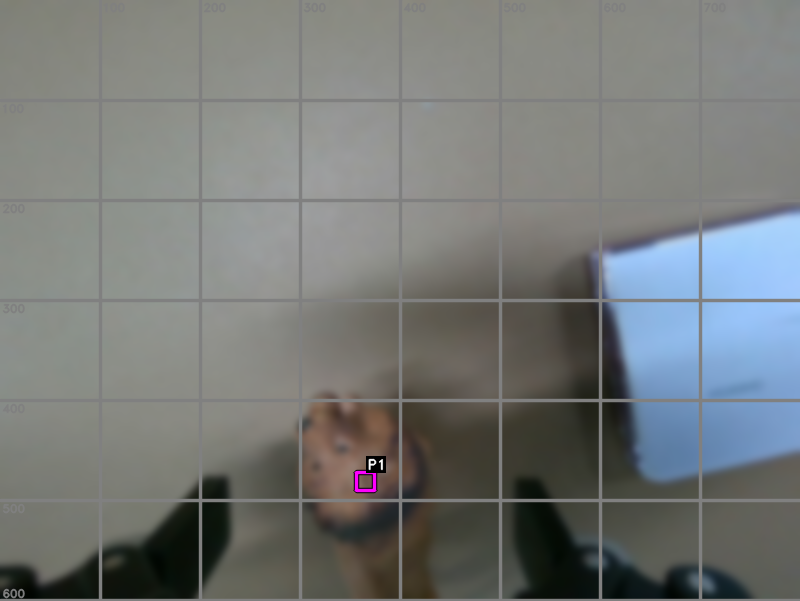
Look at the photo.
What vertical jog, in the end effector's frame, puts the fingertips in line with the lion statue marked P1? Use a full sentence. In the gripper's frame, the lion statue marked P1 sits relative to its pointing line, up or down, at 2.0 centimetres up.
